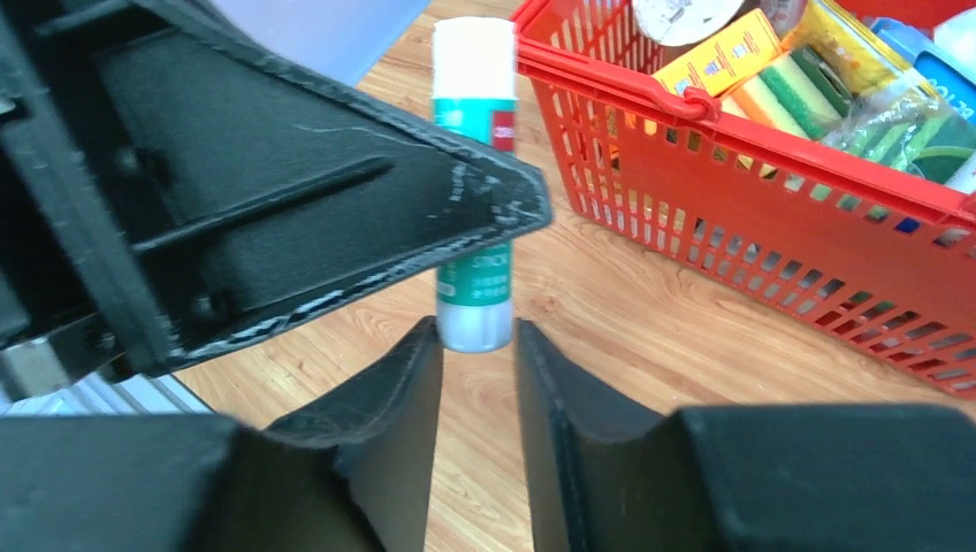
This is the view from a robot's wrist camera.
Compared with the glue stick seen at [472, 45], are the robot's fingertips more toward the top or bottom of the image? bottom
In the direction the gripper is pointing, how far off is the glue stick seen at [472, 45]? 2 cm
